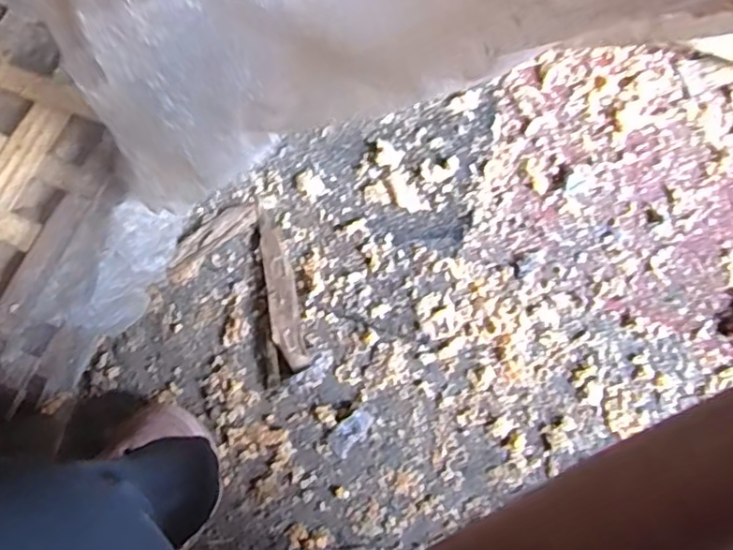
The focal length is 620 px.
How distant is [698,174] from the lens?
643mm

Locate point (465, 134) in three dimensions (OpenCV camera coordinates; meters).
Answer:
(0.098, -0.139, 0.629)

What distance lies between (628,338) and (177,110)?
0.464 meters

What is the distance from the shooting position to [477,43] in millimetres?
264

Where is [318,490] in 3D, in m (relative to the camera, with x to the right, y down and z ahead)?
(-0.044, 0.198, 0.565)

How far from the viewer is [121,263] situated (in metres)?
0.516

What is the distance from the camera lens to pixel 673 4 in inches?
7.80

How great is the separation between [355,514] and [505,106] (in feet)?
1.388

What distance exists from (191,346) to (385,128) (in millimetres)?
287

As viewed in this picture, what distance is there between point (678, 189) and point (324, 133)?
357 millimetres

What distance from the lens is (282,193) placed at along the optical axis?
0.615 m

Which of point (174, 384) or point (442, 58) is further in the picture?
point (174, 384)

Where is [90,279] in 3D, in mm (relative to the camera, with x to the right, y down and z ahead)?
(-227, 4, 504)

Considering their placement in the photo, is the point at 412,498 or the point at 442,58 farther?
the point at 412,498

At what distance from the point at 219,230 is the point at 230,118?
0.808 ft

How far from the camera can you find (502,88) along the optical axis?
0.642 meters

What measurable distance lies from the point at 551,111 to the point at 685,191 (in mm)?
154

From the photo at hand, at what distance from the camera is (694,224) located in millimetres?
630

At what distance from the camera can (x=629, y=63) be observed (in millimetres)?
659

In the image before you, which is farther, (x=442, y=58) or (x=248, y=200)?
(x=248, y=200)

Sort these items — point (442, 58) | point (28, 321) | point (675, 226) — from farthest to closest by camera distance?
point (675, 226) → point (28, 321) → point (442, 58)

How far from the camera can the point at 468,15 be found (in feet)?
0.807

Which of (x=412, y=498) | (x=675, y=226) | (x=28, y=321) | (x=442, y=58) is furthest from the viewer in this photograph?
(x=675, y=226)
